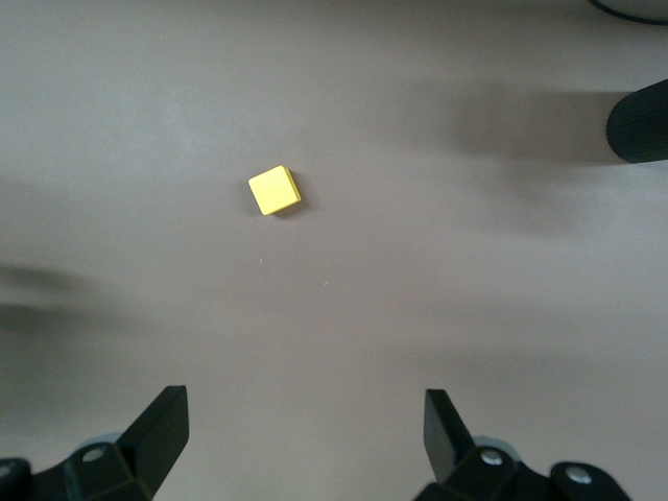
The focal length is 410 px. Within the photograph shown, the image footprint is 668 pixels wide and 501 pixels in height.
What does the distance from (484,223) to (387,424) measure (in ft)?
1.076

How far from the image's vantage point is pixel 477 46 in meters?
0.532

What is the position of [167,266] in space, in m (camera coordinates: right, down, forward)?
(-0.244, 0.021, 0.582)

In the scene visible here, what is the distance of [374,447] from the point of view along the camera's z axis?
2.003 feet

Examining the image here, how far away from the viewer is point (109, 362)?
0.604 m

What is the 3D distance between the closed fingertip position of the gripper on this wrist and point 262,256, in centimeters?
42.7

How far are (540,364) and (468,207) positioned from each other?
0.256 metres

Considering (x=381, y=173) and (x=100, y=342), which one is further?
(x=100, y=342)

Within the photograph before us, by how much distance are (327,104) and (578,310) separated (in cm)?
45.9

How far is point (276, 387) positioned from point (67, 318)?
327 millimetres

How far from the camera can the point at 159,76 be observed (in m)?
0.547

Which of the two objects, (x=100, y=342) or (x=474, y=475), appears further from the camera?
(x=100, y=342)

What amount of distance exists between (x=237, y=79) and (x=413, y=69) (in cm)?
23.8

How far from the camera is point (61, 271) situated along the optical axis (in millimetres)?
587

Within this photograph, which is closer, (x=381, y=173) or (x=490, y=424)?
(x=381, y=173)

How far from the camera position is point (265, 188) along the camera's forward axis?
0.514 meters

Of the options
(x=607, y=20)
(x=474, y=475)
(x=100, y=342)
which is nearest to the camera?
(x=474, y=475)

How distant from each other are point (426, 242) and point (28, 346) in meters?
0.612

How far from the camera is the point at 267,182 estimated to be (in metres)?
0.513

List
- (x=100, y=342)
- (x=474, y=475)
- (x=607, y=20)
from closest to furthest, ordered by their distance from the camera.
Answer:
(x=474, y=475) → (x=607, y=20) → (x=100, y=342)

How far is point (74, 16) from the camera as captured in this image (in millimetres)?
540

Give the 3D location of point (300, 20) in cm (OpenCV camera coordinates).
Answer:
(-4.9, -30.8, 53.3)

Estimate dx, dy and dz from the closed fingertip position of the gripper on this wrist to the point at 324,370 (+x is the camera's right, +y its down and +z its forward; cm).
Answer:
(-0.8, 11.4, 43.3)

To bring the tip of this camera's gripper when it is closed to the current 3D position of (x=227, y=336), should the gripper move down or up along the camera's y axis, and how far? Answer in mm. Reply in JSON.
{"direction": "down", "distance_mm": 65}

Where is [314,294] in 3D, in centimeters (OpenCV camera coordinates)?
(-3.1, 6.1, 58.2)

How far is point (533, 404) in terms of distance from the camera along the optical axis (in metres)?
0.594

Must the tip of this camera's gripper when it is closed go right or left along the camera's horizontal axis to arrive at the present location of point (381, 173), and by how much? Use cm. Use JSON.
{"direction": "right", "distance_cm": 7.3}
